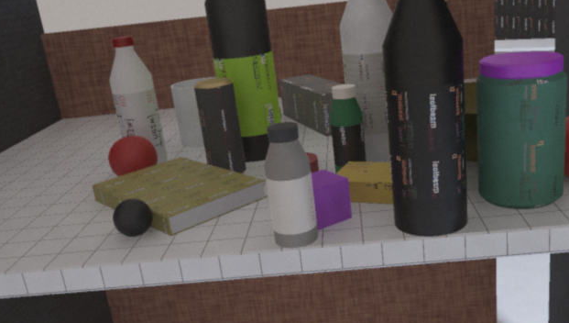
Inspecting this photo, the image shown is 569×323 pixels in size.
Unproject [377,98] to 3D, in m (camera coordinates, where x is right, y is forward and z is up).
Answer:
(0.127, 0.810, 0.085)

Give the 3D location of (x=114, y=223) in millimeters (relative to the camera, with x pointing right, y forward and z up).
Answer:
(-186, 673, -68)

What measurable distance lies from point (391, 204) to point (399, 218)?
0.08 m

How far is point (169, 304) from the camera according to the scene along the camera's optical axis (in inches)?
61.11

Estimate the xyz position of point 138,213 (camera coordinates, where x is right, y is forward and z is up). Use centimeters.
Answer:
(-15.9, 66.8, -5.7)

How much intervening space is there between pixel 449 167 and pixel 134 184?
1.384ft

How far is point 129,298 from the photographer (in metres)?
1.56

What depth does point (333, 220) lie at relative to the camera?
64.7cm

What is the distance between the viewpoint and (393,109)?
572 millimetres

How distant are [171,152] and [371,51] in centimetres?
40.0

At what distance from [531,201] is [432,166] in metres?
0.13

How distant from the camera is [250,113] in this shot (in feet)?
2.91

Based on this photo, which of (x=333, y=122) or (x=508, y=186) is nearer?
(x=508, y=186)

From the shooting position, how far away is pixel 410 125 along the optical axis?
1.840 feet

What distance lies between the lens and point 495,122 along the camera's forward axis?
60.6 centimetres

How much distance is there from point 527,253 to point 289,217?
0.788 feet

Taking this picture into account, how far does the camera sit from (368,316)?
1.52 meters

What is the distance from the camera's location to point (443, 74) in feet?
1.78

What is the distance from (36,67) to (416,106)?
1029 mm
